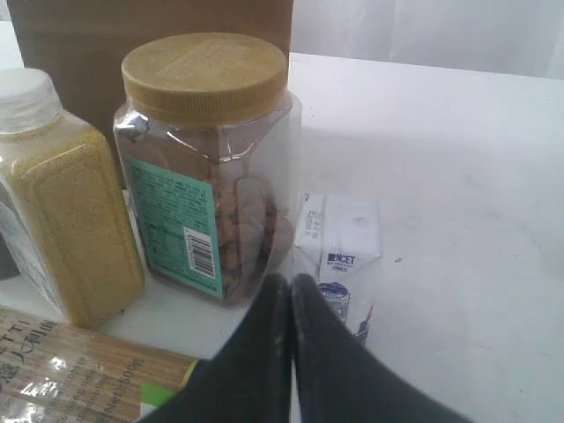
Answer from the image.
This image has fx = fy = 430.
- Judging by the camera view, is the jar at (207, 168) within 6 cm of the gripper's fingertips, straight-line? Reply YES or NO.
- NO.
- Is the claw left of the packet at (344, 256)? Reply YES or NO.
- YES.
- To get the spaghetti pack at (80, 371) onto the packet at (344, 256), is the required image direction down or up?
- Up.
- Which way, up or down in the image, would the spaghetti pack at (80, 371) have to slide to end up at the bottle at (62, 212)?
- Up.
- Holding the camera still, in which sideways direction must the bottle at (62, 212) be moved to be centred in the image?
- Right.
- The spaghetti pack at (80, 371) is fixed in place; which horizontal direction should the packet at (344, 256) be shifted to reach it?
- Left.
